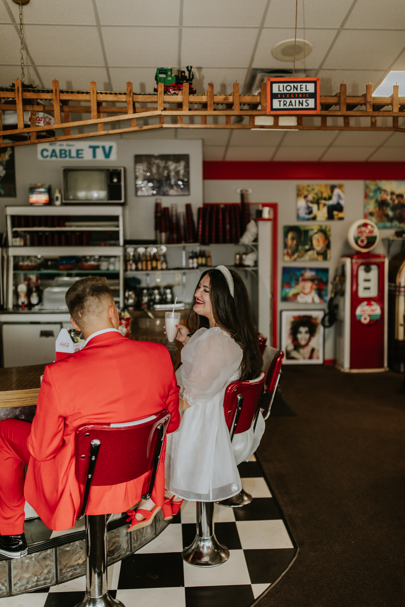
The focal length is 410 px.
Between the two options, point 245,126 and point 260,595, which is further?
point 245,126

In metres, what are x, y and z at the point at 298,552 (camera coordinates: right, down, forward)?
(0.55, 1.41, 2.30)

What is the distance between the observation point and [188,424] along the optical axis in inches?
81.8

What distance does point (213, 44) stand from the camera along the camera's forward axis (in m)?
3.86

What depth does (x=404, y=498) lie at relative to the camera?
2871 mm

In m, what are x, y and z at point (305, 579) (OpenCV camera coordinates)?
(0.53, 1.42, 2.09)

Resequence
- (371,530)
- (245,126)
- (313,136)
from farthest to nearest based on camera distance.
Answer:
(313,136)
(245,126)
(371,530)

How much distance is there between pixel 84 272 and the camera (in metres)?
5.45

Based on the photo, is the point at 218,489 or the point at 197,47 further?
the point at 197,47

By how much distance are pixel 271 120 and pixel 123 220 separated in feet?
9.50

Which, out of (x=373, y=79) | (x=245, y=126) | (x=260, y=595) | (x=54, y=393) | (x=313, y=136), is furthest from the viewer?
(x=313, y=136)

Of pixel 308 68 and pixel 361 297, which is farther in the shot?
pixel 361 297

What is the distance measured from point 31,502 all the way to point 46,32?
154 inches

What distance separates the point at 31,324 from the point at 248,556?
13.2 feet

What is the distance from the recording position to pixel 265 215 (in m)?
5.30

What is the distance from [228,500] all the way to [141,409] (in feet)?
5.27

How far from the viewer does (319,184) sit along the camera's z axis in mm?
6586

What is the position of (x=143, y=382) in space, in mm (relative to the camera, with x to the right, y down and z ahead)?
(-234, 313, 1619)

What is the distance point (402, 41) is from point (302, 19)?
42.8 inches

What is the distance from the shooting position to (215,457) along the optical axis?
2.04 meters

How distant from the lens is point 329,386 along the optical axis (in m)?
5.60

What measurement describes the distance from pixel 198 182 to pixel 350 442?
3.91 meters

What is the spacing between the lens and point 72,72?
431cm
